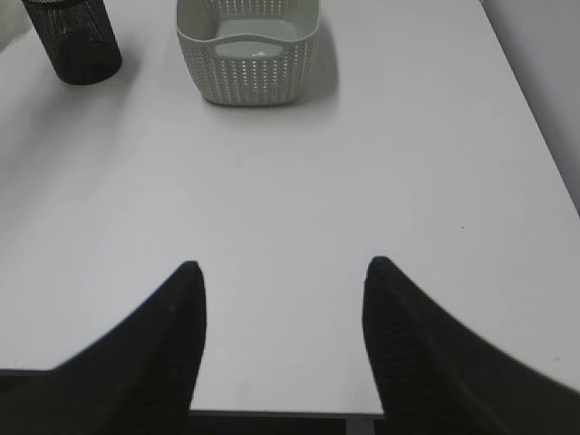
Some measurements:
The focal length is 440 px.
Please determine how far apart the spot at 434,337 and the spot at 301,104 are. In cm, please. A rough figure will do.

43

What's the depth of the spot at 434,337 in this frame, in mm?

81

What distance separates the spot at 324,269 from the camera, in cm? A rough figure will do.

37

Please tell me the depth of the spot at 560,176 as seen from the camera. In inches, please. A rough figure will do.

17

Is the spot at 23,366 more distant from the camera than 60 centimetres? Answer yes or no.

no

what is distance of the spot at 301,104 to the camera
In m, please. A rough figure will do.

0.49

